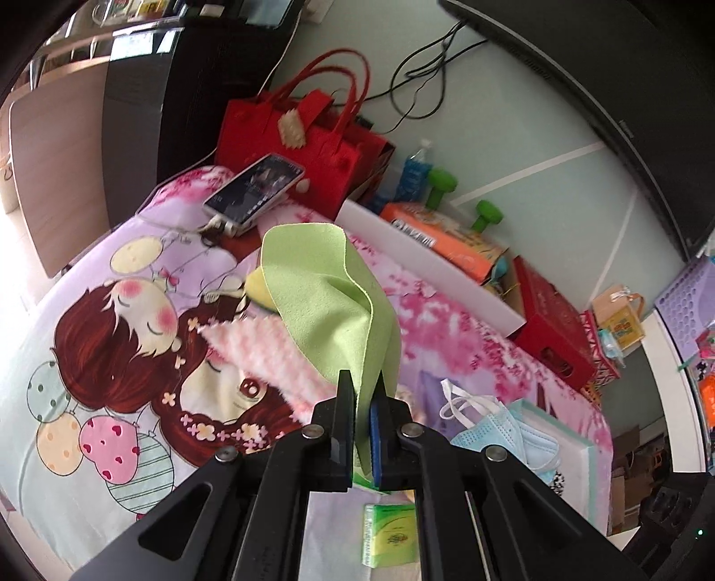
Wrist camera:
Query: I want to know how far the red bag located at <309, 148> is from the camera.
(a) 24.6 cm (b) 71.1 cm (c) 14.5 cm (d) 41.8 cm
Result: (d) 41.8 cm
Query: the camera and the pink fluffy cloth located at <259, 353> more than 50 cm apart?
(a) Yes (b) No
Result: (b) No
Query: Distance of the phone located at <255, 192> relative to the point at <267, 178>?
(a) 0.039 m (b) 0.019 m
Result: (a) 0.039 m
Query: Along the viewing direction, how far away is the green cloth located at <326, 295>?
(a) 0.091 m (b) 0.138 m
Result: (b) 0.138 m
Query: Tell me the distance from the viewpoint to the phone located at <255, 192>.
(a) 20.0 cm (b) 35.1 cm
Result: (b) 35.1 cm
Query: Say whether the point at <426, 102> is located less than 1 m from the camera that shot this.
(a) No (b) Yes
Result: (b) Yes
